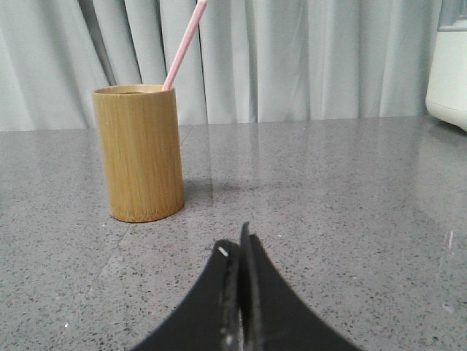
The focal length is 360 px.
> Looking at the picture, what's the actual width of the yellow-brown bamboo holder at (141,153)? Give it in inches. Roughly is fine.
3 in
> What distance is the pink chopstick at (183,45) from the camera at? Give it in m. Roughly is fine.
0.34 m
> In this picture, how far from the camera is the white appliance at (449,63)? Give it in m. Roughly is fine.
0.58 m
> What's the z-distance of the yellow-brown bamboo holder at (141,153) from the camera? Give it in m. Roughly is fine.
0.35 m
